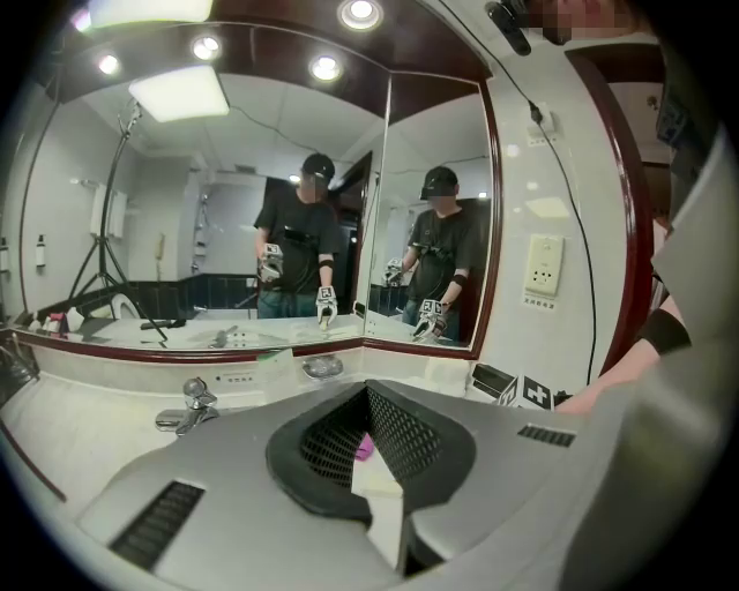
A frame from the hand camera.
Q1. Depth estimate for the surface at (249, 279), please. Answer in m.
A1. 2.115

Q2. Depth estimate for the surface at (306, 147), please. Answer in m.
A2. 1.239

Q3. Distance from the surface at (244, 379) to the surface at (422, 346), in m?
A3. 0.518

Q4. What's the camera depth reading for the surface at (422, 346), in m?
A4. 0.518

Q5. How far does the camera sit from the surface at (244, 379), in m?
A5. 0.370

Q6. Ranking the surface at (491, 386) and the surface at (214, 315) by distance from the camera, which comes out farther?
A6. surface at (214, 315)

